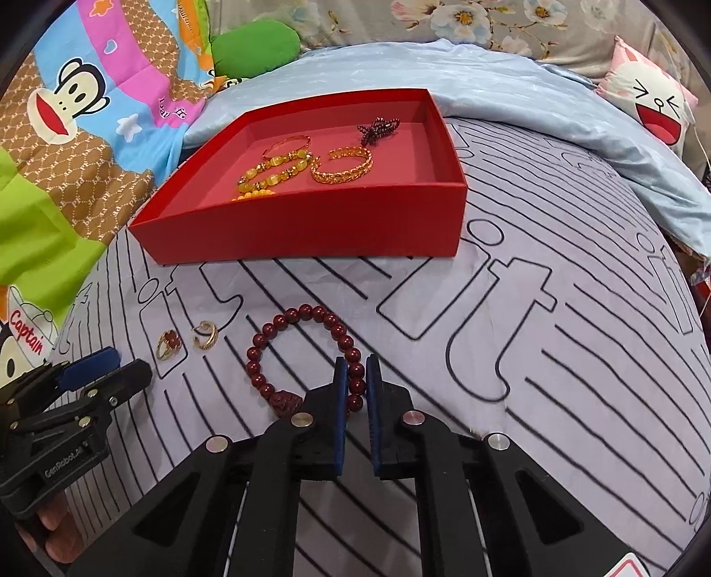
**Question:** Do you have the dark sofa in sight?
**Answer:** No

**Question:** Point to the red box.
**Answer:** (311, 221)

